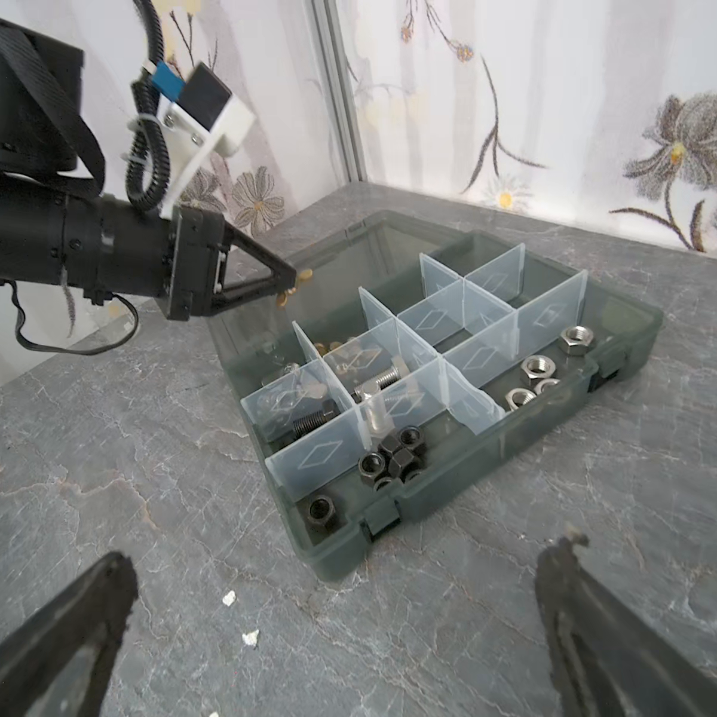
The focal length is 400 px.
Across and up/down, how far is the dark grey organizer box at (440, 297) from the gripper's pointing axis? Right 101 mm; down 35 mm.
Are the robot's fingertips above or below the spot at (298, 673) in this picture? Above.
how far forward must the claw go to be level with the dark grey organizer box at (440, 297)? 280 mm.
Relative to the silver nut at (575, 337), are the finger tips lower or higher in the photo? Lower.
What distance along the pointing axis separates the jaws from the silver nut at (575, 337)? 245 mm.
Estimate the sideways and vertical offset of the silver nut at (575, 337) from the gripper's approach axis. Right 207 mm; down 55 mm.
